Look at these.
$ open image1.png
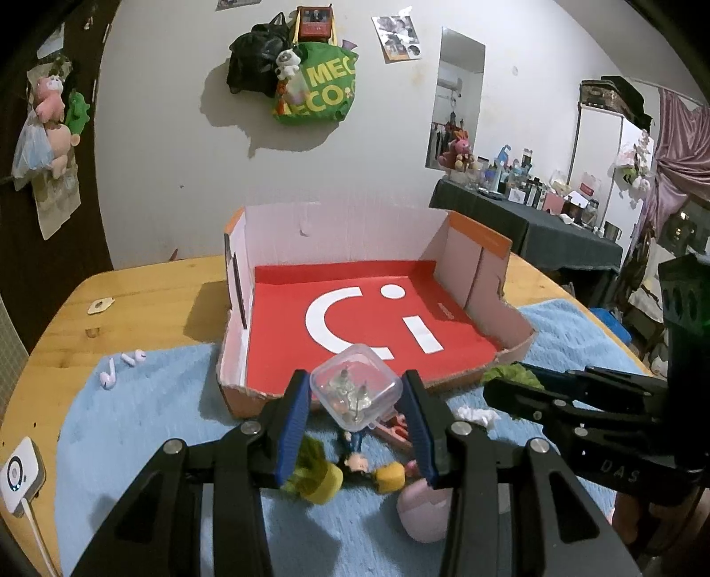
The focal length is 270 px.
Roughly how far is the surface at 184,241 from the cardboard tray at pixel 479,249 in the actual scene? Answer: Roughly 53.7 inches
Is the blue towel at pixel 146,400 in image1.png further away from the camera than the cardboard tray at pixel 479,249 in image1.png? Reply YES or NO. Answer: NO
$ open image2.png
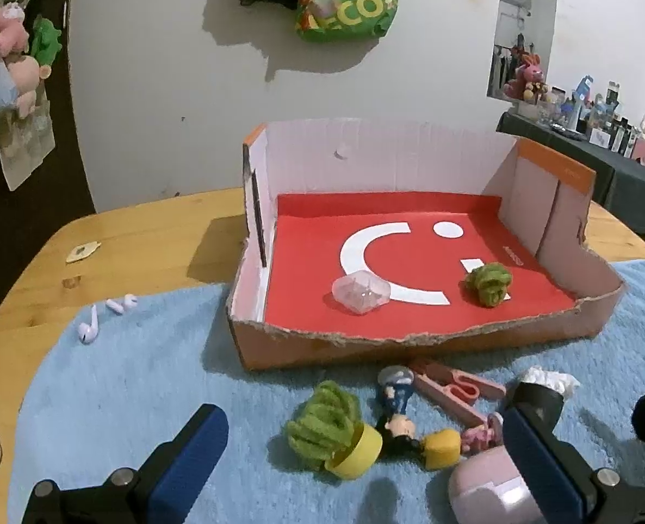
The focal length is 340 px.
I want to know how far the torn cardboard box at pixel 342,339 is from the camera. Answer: Roughly 6.3 inches
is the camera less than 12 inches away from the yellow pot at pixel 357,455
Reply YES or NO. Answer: YES
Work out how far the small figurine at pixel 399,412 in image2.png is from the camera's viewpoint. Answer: Roughly 6.2 inches
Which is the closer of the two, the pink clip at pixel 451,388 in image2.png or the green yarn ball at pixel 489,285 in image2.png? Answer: The pink clip
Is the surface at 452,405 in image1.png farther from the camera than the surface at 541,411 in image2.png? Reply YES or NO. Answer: YES
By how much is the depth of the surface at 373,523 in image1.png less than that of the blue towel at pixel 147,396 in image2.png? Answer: 1.9 inches
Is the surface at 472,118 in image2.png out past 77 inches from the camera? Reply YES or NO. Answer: NO
